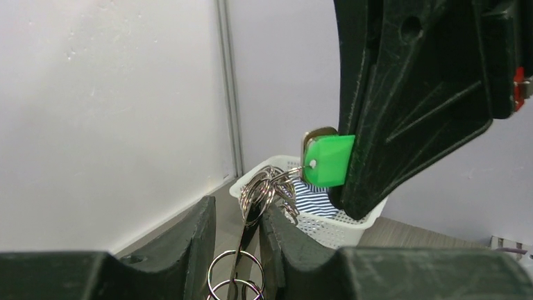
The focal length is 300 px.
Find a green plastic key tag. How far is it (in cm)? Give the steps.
Position in the image: (327, 149)
Endpoints: (328, 135), (328, 187)
Apparent size = 187 − 135 = 52 px
Actual size ≈ 2.3 cm
Distance = focal length × actual size / apparent size = 300 × 2.3 / 52 = 13.3 cm
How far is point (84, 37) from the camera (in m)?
0.615
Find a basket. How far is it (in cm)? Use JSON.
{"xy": [337, 232], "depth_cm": 62.5}
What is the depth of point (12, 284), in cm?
3.2
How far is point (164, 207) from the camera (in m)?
0.872
